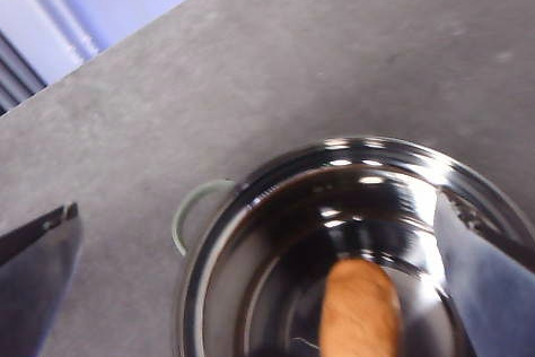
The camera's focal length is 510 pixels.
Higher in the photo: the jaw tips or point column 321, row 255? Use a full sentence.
The jaw tips are higher in the photo.
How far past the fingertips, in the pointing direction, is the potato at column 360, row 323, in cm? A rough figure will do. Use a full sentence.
The axial distance from the jaws to the potato at column 360, row 323 is 15 cm.
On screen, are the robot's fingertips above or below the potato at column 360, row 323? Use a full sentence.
The robot's fingertips appear above the potato at column 360, row 323 in the 2D image.
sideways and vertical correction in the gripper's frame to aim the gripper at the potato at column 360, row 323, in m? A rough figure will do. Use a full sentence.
It's 0.06 m right and 0.17 m down in the gripper's frame.
